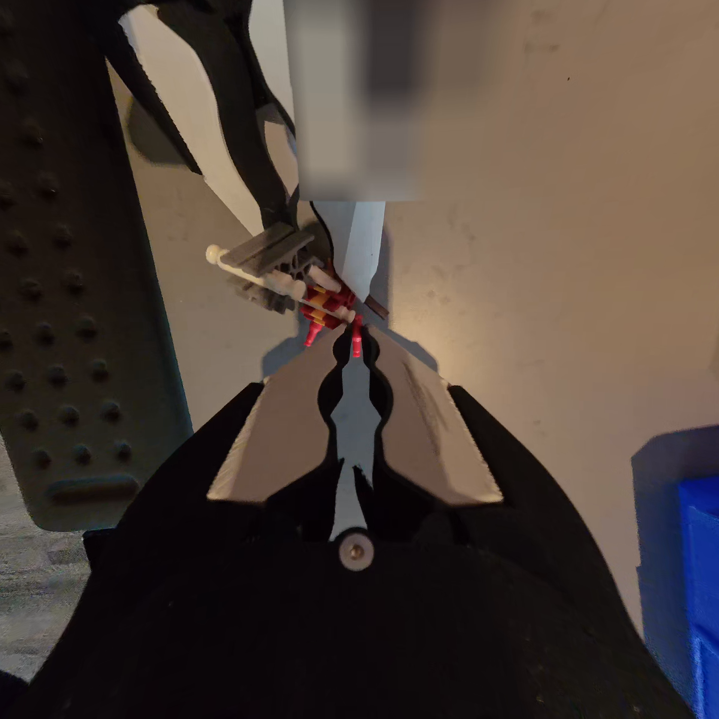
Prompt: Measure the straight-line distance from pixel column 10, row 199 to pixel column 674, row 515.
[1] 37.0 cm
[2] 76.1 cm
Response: [1]

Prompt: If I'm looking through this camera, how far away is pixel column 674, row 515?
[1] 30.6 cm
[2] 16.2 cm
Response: [2]

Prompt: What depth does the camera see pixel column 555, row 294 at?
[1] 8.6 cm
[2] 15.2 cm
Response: [2]

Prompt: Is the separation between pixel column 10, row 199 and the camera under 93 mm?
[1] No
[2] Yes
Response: [1]

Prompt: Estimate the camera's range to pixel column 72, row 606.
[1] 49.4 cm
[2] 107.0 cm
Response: [2]

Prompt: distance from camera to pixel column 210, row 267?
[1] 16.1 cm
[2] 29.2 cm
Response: [1]

